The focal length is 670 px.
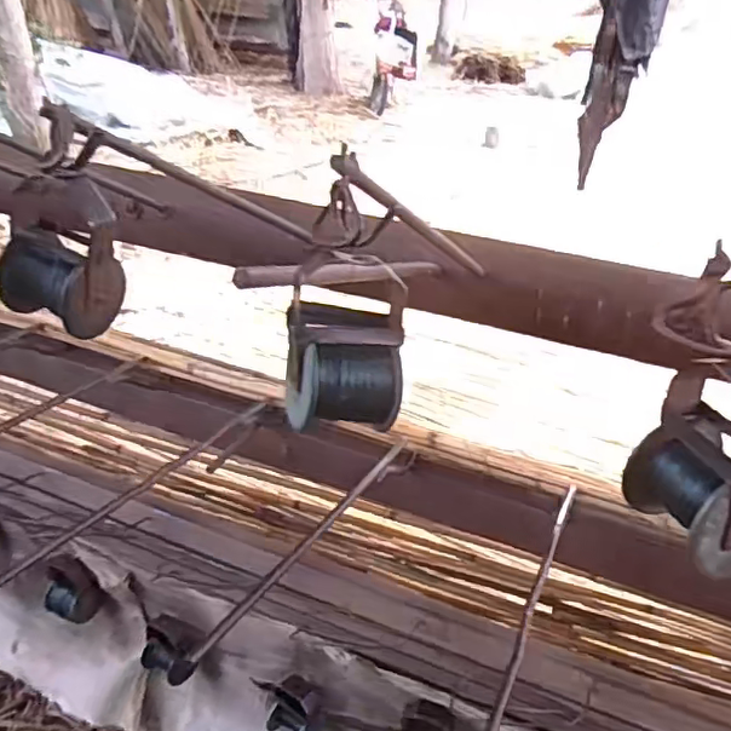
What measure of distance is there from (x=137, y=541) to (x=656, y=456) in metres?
0.58

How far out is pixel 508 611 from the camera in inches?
32.81

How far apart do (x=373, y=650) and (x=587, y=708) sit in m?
0.20

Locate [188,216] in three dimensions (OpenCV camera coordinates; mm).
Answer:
(-169, -142, 696)

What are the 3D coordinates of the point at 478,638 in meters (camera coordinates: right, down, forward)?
(0.104, 0.247, 0.581)

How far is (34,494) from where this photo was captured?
0.81 m

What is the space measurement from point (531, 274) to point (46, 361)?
2.072 ft

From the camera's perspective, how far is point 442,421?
2.23m

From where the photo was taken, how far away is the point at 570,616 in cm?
81.0

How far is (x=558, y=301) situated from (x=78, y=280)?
1.100 feet

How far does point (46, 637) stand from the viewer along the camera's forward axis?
94.0 cm

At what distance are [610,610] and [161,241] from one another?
2.185 ft

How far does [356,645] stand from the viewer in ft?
2.02

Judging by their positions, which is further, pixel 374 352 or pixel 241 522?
pixel 241 522

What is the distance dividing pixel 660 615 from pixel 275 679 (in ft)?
1.49

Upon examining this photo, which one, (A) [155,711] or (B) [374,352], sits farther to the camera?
(A) [155,711]

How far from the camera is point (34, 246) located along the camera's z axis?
0.39 meters

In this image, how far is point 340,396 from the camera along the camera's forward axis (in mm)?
296

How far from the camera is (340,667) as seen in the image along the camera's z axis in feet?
2.09

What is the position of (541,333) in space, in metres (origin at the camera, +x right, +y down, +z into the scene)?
(0.144, -0.022, 0.532)
